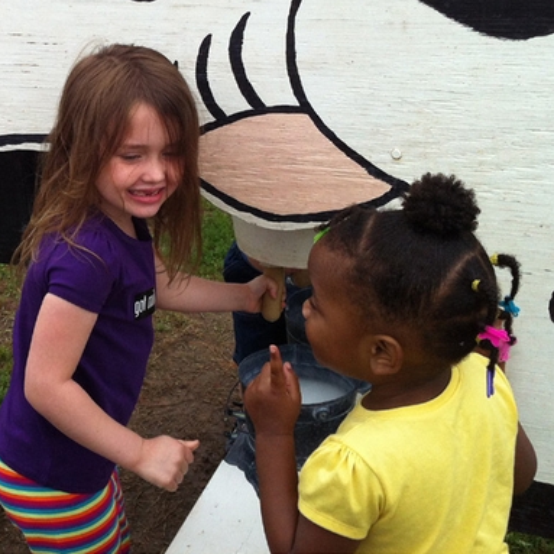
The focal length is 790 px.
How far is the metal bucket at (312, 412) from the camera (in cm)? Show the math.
Edge pixels: (238, 369), (334, 431)
Physical size: about 24.4 cm
Size in the image = sqrt((334 - 238)^2 + (431 - 369)^2) = 114 px
Distance = focal length * physical size / size in the image = 790 * 24.4 / 114 = 169.1 cm
